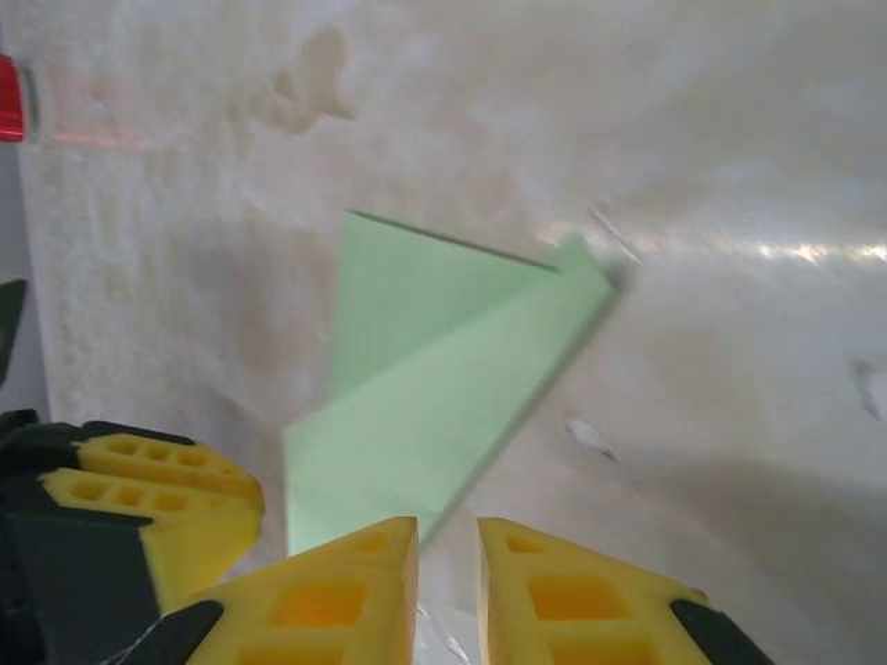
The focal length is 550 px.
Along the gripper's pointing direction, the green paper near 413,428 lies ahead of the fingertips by 5.6 cm.
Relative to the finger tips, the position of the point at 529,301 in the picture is higher.
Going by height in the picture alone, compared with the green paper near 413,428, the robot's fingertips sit lower.
